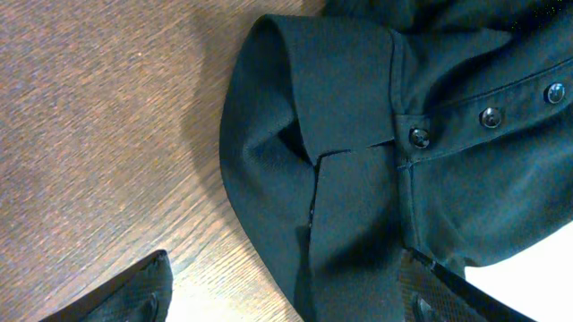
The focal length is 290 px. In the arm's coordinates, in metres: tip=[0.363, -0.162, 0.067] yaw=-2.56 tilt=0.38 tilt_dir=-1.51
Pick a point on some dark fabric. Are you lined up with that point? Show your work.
Dark fabric: at (382, 68)
Going straight down, the gripper lands at: (262, 209)
Offset right in the image ~ 0.063 m
Offset up in the image ~ 0.076 m
Image right, in the arm's axes = (cos(yaw), sin(yaw)) = (cos(-2.56), sin(-2.56)) = (-0.836, -0.549)
Image up, in the arm's axes = (-sin(yaw), cos(yaw)) = (0.549, -0.836)
Move = offset right * image right + offset up * image up = 0.063 * (-0.836, -0.549) + 0.076 * (0.549, -0.836) = (-0.011, -0.098) m
New position = tip + move = (0.363, -0.162) + (-0.011, -0.098) = (0.352, -0.260) m
Distance to move = sqrt((-0.011)**2 + (-0.098)**2) = 0.099 m
Lined up (within 0.02 m)? 0.099 >= 0.02, so no
